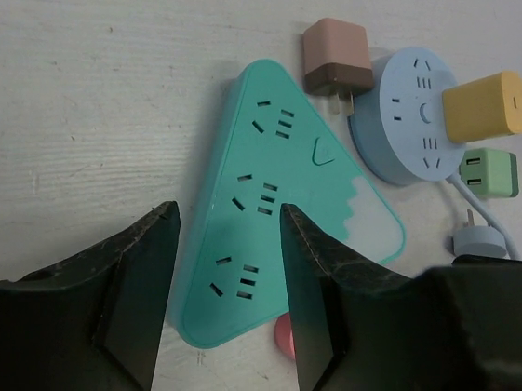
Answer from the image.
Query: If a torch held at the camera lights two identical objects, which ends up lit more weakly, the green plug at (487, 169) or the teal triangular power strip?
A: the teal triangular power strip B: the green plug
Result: B: the green plug
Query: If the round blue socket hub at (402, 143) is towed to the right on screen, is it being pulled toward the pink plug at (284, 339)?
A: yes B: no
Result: B: no
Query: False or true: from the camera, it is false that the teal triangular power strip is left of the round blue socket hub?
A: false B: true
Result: A: false
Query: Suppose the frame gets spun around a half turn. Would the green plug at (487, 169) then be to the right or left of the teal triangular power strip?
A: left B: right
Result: A: left
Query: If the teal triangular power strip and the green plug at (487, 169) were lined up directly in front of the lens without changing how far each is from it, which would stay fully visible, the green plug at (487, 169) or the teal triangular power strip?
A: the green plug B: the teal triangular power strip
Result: B: the teal triangular power strip
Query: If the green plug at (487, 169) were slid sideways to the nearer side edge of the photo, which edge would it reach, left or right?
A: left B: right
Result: B: right
